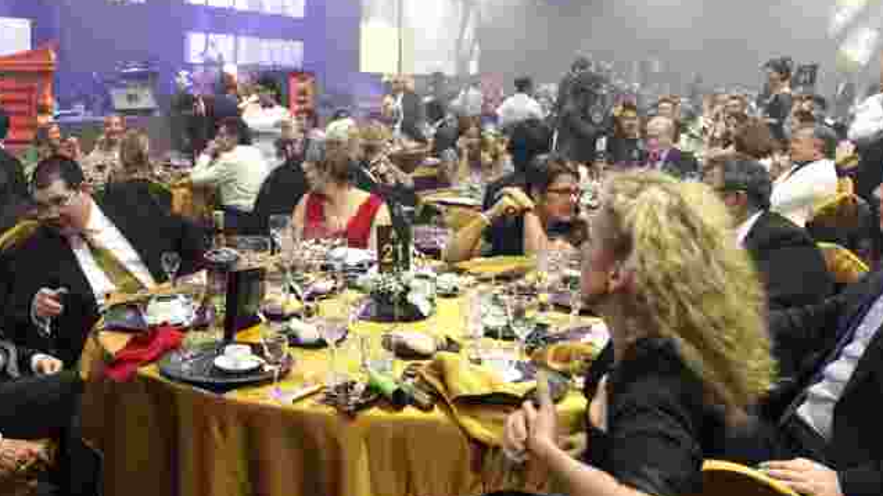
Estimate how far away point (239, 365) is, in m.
2.307
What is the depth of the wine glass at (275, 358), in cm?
236.5
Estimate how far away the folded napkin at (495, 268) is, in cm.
357.2
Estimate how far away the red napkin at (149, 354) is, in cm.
245.6
